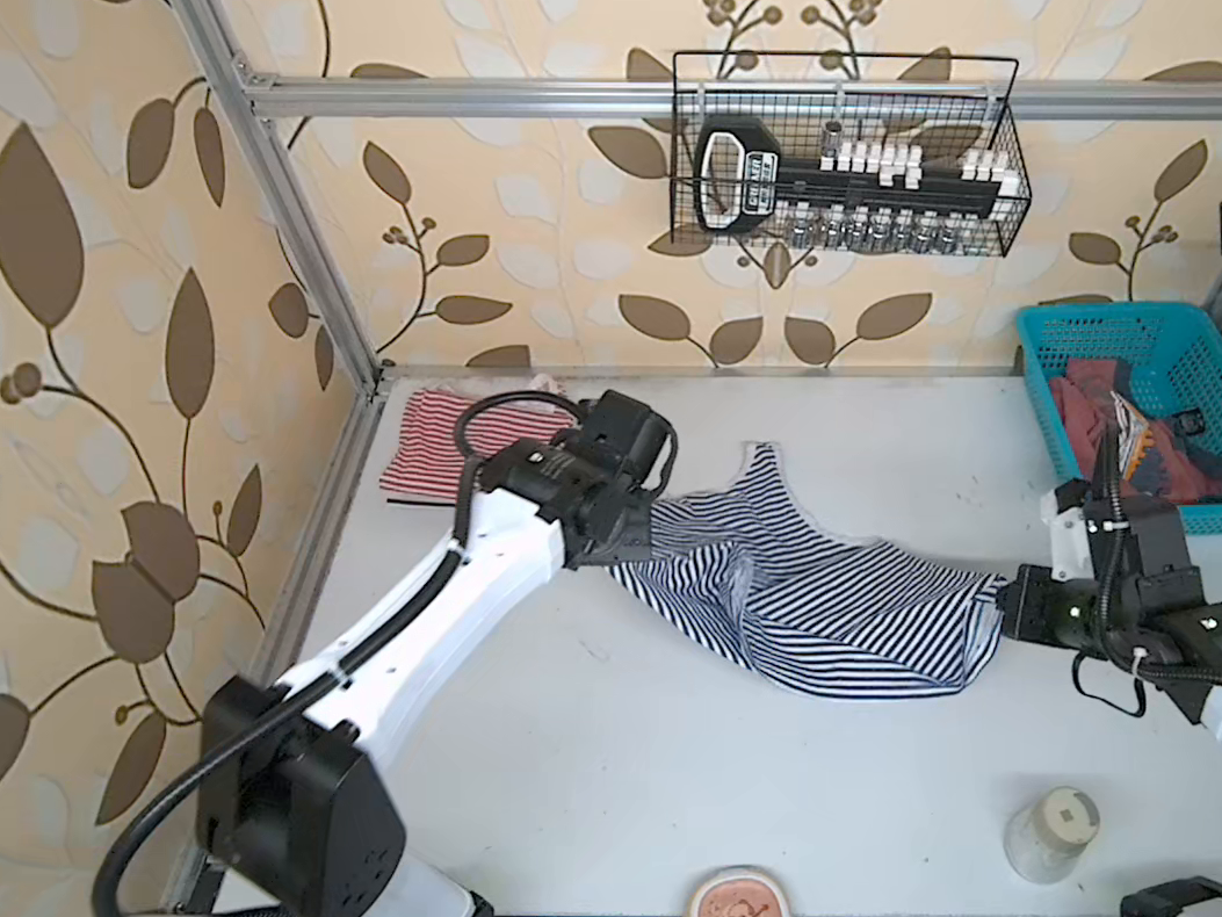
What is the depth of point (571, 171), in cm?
101.8
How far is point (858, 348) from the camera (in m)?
1.232
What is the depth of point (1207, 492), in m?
1.072
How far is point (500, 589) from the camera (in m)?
0.523
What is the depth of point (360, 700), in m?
0.443
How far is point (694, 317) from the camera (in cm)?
119.1
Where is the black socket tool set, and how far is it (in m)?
(855, 195), 0.848 m
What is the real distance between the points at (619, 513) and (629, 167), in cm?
55.6
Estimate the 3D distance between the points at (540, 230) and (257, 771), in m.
0.768
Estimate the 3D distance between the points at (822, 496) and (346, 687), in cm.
72.5
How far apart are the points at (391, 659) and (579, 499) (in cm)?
15.7
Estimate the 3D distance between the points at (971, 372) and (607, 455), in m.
0.814
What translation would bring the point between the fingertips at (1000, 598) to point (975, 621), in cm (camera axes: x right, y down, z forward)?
-2.1, 2.5, 1.1
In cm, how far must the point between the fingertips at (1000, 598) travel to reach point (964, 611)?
3.8
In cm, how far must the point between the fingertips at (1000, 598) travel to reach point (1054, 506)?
11.6
